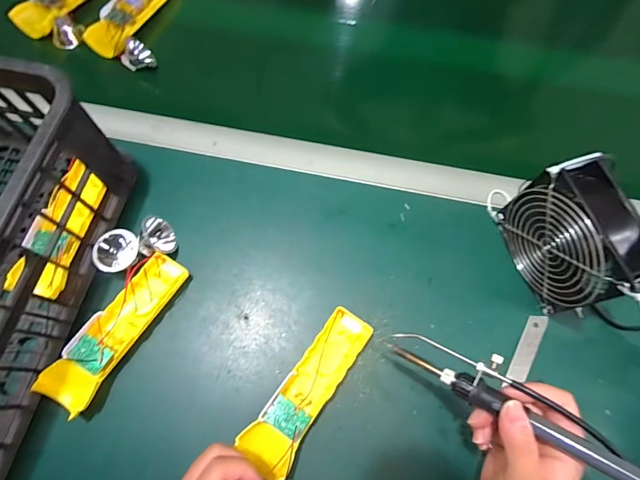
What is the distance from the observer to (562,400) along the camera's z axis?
26.8 centimetres

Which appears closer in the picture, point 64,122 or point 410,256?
point 64,122

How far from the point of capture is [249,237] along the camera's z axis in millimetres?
435

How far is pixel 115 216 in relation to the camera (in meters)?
0.422

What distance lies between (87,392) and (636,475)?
42.0cm

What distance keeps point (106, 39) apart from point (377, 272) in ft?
1.490

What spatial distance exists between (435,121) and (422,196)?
33.10 inches

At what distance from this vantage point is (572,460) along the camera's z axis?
0.846 feet

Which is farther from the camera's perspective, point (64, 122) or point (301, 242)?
point (301, 242)

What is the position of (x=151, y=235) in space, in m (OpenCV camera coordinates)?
(-0.178, -0.004, 0.402)

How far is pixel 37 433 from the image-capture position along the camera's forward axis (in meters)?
0.348

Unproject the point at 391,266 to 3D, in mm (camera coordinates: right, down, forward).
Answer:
(78, 29, 416)

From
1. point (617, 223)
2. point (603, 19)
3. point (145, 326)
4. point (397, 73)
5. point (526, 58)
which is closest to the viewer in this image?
point (617, 223)

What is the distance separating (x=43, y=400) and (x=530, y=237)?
0.493 metres

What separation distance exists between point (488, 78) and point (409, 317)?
3.137 feet

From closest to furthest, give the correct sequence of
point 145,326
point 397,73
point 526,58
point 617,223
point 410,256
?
1. point 617,223
2. point 145,326
3. point 410,256
4. point 526,58
5. point 397,73

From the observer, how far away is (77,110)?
35.1 cm

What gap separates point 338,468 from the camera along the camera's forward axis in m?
0.347

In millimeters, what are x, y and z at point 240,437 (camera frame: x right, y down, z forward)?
(-70, 173, 333)

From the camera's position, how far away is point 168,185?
447 millimetres

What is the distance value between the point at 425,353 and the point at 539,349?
0.119 meters

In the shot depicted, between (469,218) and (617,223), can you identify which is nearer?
(617,223)

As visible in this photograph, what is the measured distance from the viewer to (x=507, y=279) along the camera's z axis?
0.411 metres
